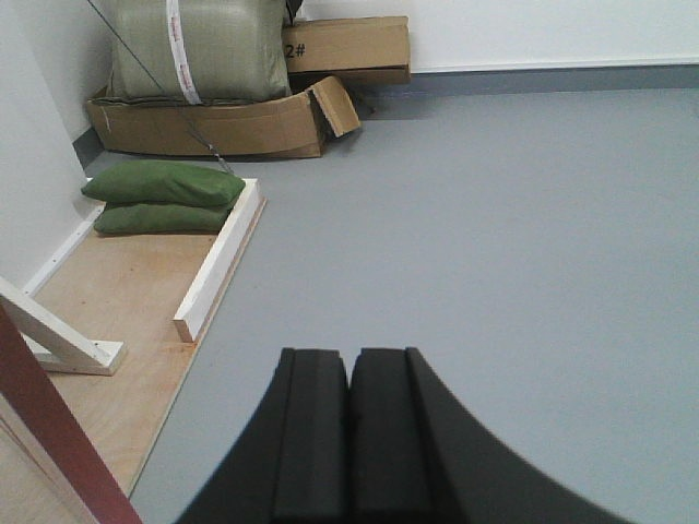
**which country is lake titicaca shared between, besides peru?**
lake titicaca is shared between peru and bolivia.

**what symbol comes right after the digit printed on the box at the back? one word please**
hash

**How much distance separates the camera from pixel <332, 59>?**
2.13 m

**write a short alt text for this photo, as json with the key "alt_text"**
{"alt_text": "a gripper's dark fingers over a smooth open floor, with a wooden platform, cushion-like bags and cardboard boxes to the left"}

**Give me the range from the camera to the white brace at <55, 338>.**
1.24 m

**Figure out whether pixel <626, 85> or pixel <102, 201> is nearer the camera.**
pixel <102, 201>

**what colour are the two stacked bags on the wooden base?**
dark green

**Which is closer: pixel <409, 250>, pixel <668, 66>?**
pixel <409, 250>

